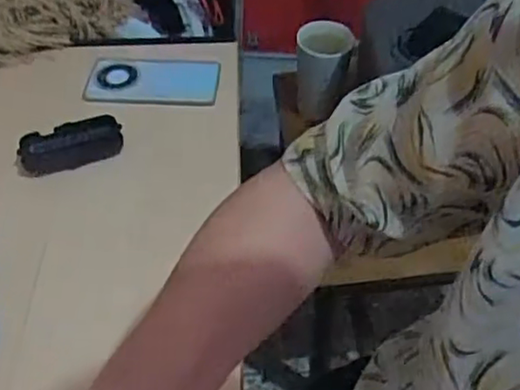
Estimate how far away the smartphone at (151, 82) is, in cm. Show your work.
Edges: (88, 79), (218, 84)
Physical size across the view ≈ 16.8 cm
Size in the image = sqrt((218 - 88)^2 + (84 - 79)^2) = 130 px
Focal length ≈ 630 px
Depth = focal length * physical size / size in the image = 630 * 16.8 / 130 = 81.4 cm
